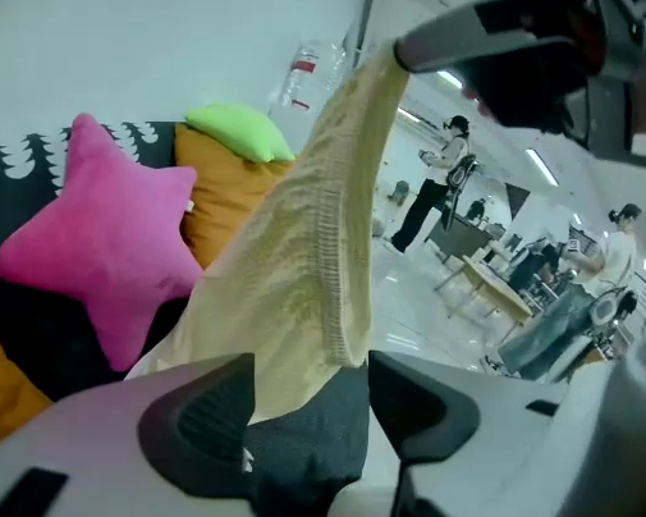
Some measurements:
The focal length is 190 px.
Operator: How far is it from the surface at 429,315 over to the surface at 183,243, in m? Roughly is fine.
Robot: approximately 1.85 m
Operator: Can you tell how far the surface at 429,315 is from the camera, in m? Roughly is fine.
Robot: approximately 1.60 m
Operator: what is distance between the surface at 284,429 and the surface at 344,431
Give it in m. Roughly is fine.
Robot: approximately 0.11 m
Operator: Is the surface at 393,329 nearer to the camera than the surface at 344,431, or the other way round?
Robot: the surface at 344,431
Operator: Seen from the camera, which is farther off, the surface at 284,429 or the surface at 434,234?
Robot: the surface at 434,234
Operator: In this picture, how far from the camera is the surface at 161,146, in m? Roughly is fine.
Robot: approximately 0.34 m
